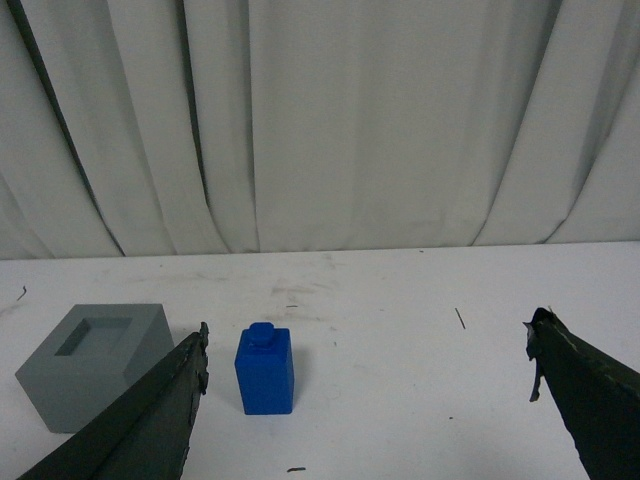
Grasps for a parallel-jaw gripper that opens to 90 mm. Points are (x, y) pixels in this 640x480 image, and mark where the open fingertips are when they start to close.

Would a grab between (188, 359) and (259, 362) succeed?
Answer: No

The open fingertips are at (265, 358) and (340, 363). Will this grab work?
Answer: No

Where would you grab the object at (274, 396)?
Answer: [[229, 359], [301, 358]]

